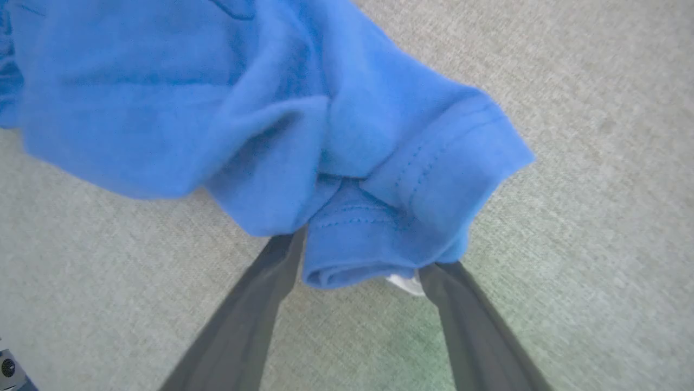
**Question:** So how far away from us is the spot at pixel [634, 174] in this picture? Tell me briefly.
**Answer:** The spot at pixel [634, 174] sits about 3.8 inches away.

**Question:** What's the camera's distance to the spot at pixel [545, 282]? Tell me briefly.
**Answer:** 3.7 inches.

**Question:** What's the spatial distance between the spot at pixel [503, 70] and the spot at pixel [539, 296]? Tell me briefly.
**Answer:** Around 3.4 inches.

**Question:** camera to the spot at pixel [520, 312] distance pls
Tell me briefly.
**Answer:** About 3.7 inches.

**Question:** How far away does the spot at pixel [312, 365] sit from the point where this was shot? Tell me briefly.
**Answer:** Depth: 3.8 inches.

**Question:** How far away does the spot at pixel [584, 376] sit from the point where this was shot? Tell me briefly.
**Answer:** About 3.5 inches from the camera.

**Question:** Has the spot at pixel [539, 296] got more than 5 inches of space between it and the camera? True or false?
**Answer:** false

